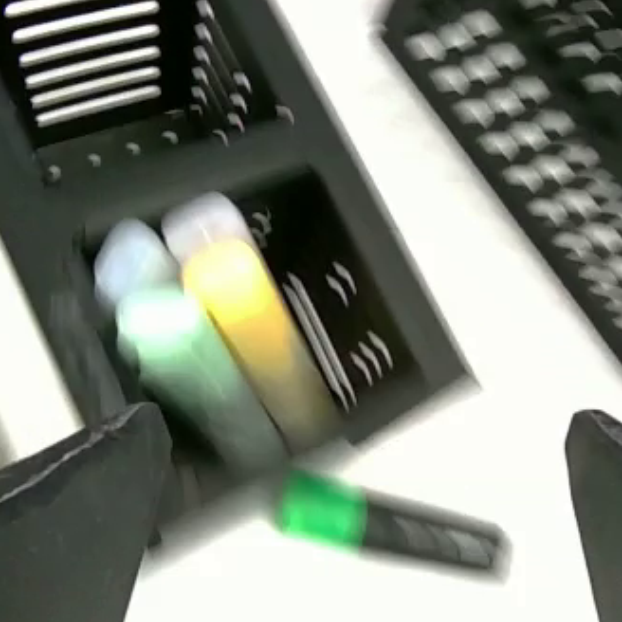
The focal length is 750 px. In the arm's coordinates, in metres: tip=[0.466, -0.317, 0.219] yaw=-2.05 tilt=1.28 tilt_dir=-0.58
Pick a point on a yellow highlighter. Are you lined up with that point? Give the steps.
Yellow highlighter: pixel (228, 281)
Going straight down, the gripper lands at: (243, 537)
Gap right in the image ≈ -0.025 m
Gap up in the image ≈ 0.053 m
Image right, in the arm's axes = (cos(yaw), sin(yaw)) = (cos(-2.05), sin(-2.05)) = (-0.461, -0.887)
Image up, in the arm's axes = (-sin(yaw), cos(yaw)) = (0.887, -0.461)
Move = gap right · image right + gap up · image up = -0.025 · (-0.461, -0.887) + 0.053 · (0.887, -0.461) = (0.059, -0.002) m
Goal = tip + move = (0.466, -0.317) + (0.059, -0.002) = (0.525, -0.319) m
Length of the move = √(0.059² + (-0.002)²) = 0.059 m
Lined up (within 0.02 m)? 0.059 ≥ 0.02, so no
